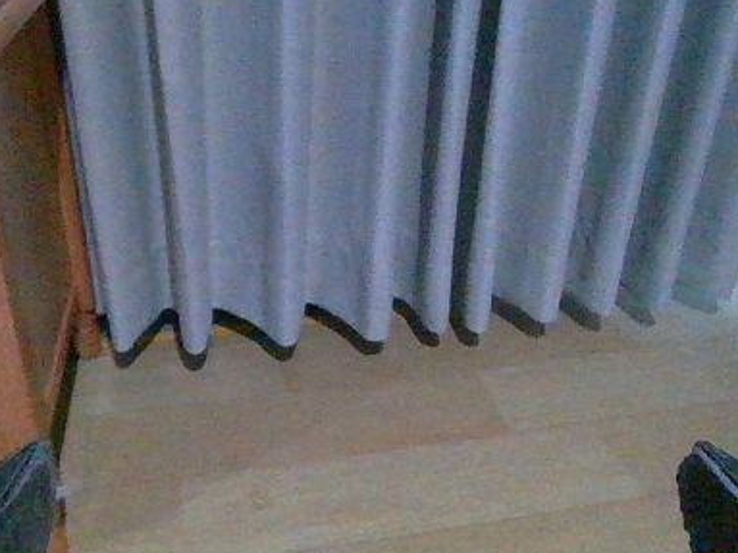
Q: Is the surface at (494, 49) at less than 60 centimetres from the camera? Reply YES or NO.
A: NO
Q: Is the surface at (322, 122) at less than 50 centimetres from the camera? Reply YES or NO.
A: NO
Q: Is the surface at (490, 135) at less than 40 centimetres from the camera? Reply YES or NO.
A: NO
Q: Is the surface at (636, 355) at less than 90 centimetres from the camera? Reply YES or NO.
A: NO
